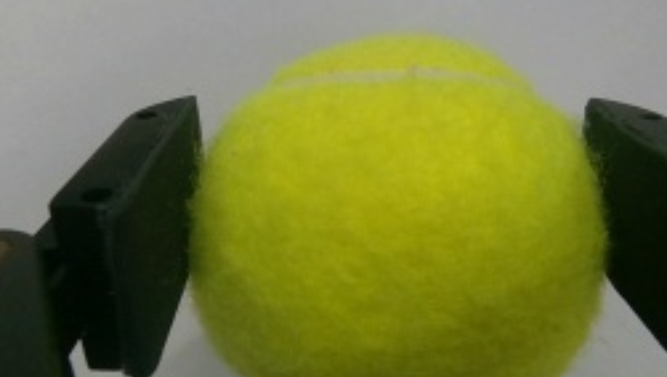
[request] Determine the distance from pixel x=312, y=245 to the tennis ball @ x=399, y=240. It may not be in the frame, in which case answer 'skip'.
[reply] 0.5 inches
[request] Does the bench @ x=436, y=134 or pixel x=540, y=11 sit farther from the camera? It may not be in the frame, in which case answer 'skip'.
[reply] skip
